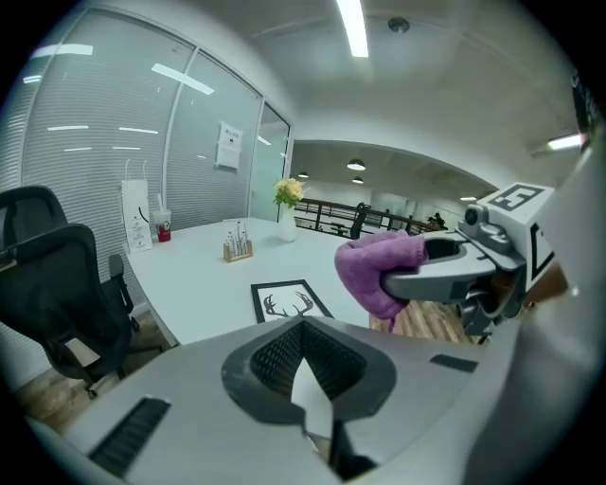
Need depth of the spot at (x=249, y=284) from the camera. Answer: 0.37 meters
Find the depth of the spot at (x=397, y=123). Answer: 1.93 meters
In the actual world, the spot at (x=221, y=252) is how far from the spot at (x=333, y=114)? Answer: 3.32 meters
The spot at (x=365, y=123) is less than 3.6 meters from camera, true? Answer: yes
